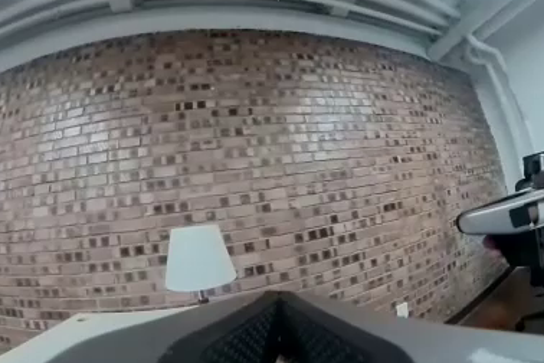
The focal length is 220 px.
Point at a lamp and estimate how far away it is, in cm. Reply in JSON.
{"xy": [200, 267], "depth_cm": 54.8}
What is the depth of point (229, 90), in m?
1.183
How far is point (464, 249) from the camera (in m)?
1.406
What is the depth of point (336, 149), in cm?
127.0
